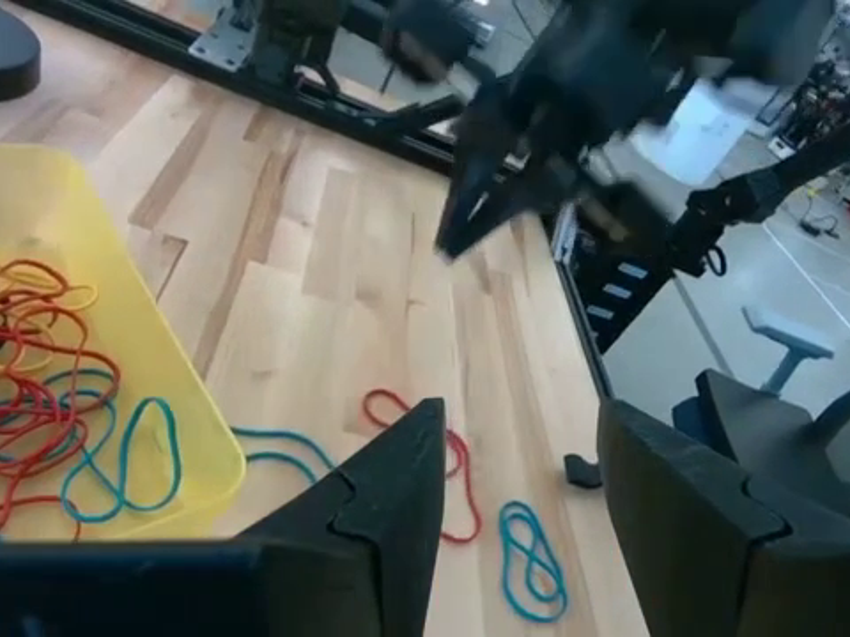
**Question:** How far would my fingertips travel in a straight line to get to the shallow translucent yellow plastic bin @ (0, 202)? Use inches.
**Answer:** Distance is 15.4 inches.

